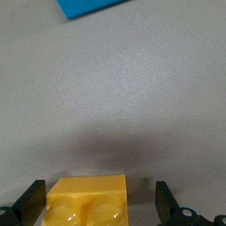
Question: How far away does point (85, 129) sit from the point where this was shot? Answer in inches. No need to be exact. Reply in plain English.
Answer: 7 inches.

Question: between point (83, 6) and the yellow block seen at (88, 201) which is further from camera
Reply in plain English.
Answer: Point (83, 6) is farther.

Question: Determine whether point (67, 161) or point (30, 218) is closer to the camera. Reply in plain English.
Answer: That's point (30, 218).

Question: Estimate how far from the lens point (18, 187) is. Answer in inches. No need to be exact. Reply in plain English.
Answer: It's about 7 inches away.

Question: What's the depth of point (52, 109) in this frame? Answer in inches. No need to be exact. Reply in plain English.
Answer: The camera is 7 inches from point (52, 109).

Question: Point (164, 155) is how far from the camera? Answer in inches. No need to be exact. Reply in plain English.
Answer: I'd say 7 inches.

